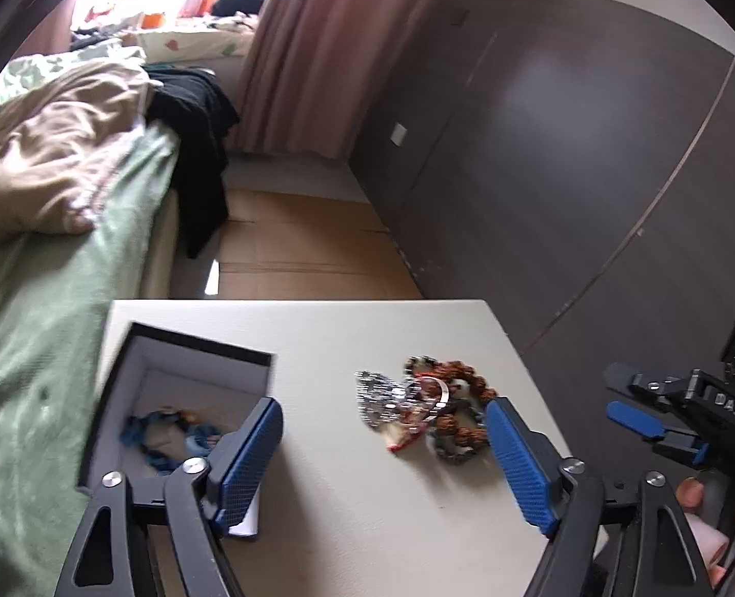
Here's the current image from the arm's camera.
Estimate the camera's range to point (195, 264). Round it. Point (195, 264) is at a depth of 0.87 metres.
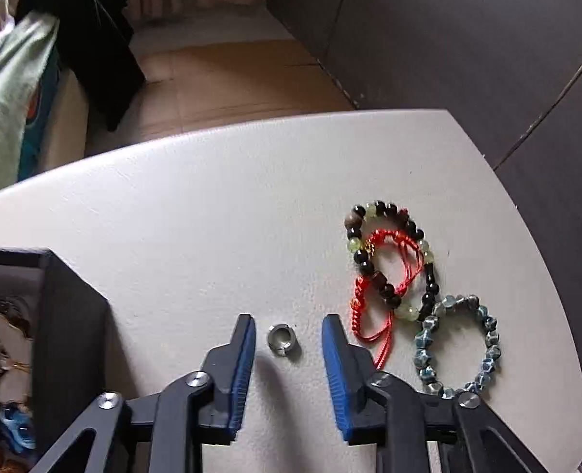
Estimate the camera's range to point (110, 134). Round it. Point (110, 134) is at a depth of 0.72 metres.
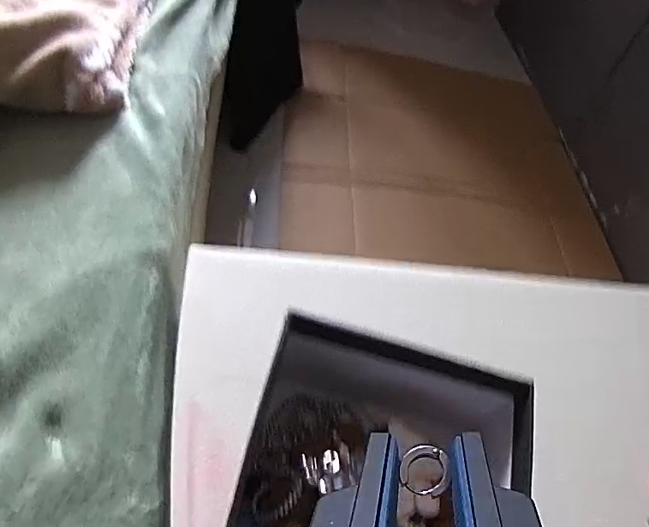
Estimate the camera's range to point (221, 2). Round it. Point (221, 2) is at a depth of 0.52 metres.
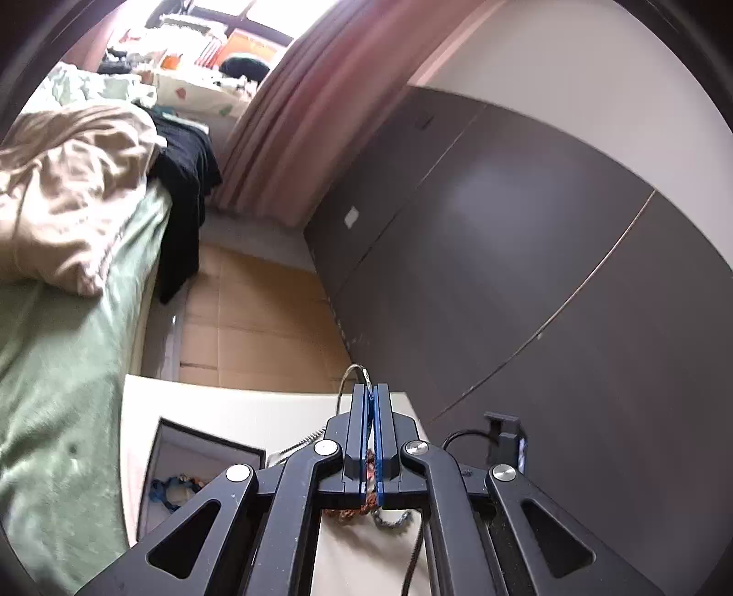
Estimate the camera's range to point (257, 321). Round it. Point (257, 321) is at a depth of 1.03 metres.
